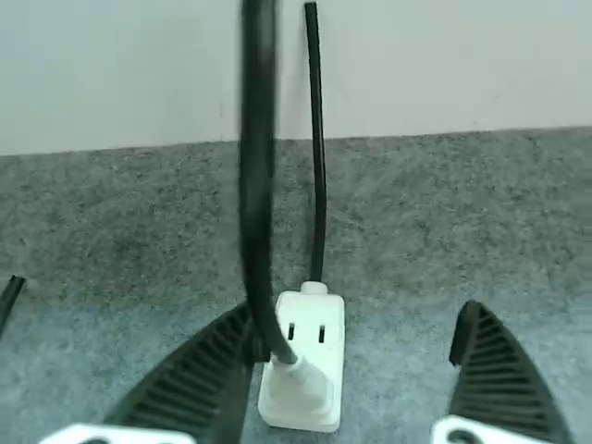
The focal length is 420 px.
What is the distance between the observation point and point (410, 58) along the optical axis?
0.193m

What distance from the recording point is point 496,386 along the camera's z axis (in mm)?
87

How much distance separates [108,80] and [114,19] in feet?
0.112

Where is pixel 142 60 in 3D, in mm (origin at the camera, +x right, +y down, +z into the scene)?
(-77, -75, 194)

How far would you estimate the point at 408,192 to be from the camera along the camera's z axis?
0.213 m

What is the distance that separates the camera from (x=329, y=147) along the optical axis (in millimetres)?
234

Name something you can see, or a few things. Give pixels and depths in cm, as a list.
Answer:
- white outlet socket [305,327]: 15.8 cm
- white plug [298,381]: 13.3 cm

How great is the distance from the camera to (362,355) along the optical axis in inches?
6.71

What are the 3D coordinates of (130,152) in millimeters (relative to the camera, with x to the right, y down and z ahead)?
(-104, -41, 245)

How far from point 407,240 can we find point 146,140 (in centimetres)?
15.7

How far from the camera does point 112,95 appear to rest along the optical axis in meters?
0.212

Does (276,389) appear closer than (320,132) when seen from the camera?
Yes

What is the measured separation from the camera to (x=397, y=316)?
17.8 centimetres

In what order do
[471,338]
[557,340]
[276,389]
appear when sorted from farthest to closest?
[557,340], [276,389], [471,338]

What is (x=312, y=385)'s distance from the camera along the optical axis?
13.8 cm

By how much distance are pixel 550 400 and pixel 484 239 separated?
122 millimetres

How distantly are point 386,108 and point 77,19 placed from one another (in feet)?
0.483

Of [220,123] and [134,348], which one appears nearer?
[134,348]
